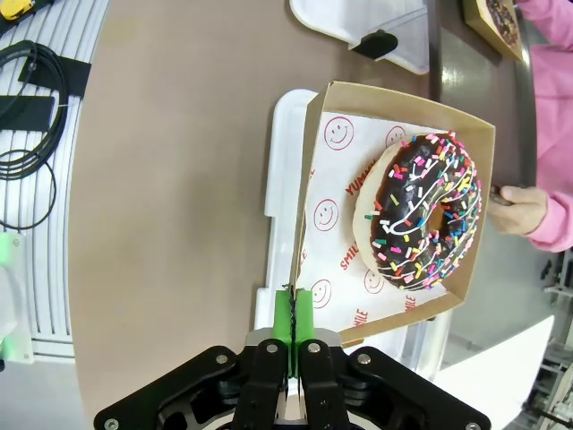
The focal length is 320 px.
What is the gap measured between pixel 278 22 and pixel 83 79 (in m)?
0.330

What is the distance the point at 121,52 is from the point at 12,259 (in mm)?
372

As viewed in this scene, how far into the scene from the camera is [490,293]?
236.9 cm

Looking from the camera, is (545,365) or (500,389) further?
(545,365)

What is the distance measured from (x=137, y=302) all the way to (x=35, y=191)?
272mm

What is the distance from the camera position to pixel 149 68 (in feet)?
1.173

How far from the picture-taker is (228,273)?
0.433 m

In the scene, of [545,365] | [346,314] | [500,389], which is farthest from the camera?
[545,365]

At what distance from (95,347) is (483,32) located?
668 millimetres

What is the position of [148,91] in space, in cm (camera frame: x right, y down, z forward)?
(-17.6, -16.4, 36.2)

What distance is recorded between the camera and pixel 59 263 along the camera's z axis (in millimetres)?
450

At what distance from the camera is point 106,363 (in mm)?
366

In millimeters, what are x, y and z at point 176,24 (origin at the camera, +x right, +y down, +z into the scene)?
(-149, -266, 364)

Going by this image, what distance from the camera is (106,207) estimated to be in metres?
0.355

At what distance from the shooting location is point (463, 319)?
2207 mm

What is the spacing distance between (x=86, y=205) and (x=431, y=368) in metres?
0.499

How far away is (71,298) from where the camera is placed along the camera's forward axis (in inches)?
13.46

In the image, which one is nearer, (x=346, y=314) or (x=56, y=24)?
(x=346, y=314)

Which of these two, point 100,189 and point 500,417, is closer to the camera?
point 100,189

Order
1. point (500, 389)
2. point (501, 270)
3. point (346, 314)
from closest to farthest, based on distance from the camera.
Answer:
1. point (346, 314)
2. point (500, 389)
3. point (501, 270)

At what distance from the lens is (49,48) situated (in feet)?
1.276

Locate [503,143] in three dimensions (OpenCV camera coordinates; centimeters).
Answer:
(29.4, -10.6, 36.4)

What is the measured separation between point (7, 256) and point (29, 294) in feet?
0.250
